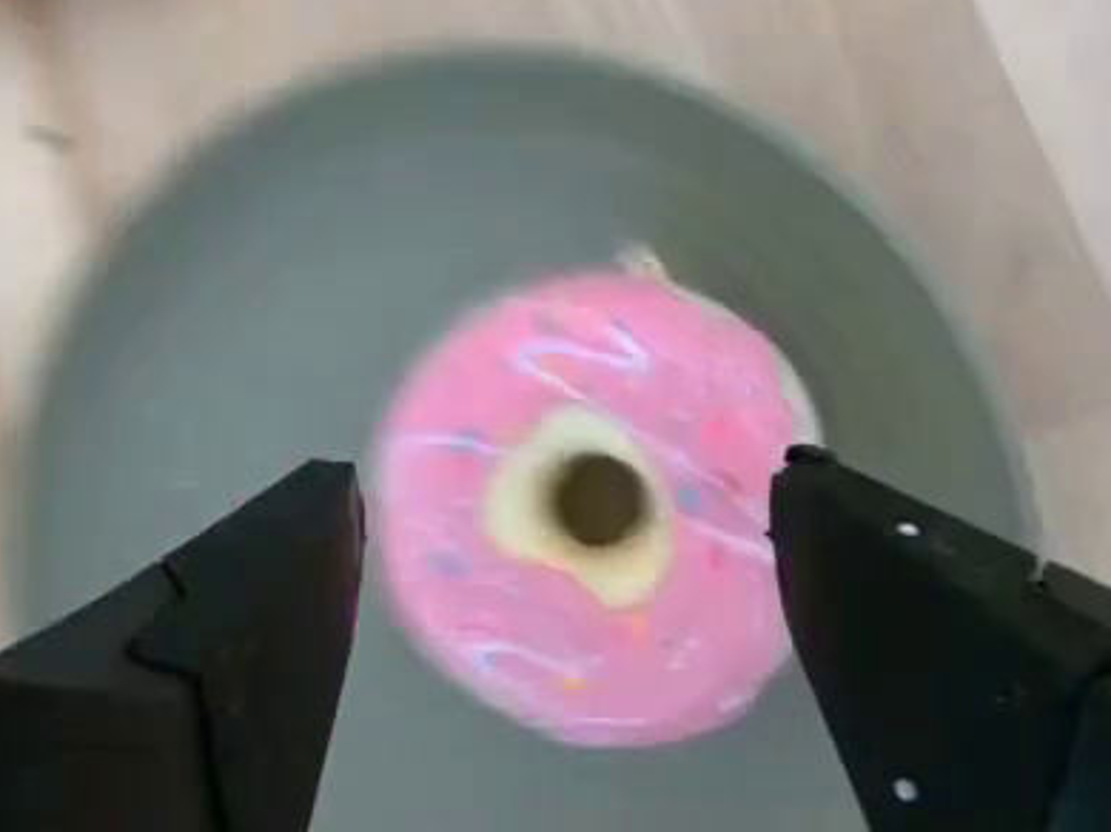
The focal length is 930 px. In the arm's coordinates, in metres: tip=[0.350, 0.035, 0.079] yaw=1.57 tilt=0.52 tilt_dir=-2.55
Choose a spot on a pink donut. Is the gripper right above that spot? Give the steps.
Pink donut: pixel (608, 349)
Spot straight below the gripper: (625, 455)
Error right in the image ≈ -0.003 m
Error up in the image ≈ 0.017 m
Image right, in the arm's axes = (cos(yaw), sin(yaw)) = (cos(1.57), sin(1.57)) = (0.001, 1.000)
Image up, in the arm's axes = (-sin(yaw), cos(yaw)) = (-1.000, 0.001)
Move = error right × image right + error up × image up = -0.003 × (0.001, 1.000) + 0.017 × (-1.000, 0.001) = (-0.017, -0.003) m
New position = tip + move = (0.350, 0.035) + (-0.017, -0.003) = (0.333, 0.032) m
Length of the move = √((-0.017)² + (-0.003)²) = 0.017 m
Lined up (within 0.02 m)? 0.017 < 0.02, so yes
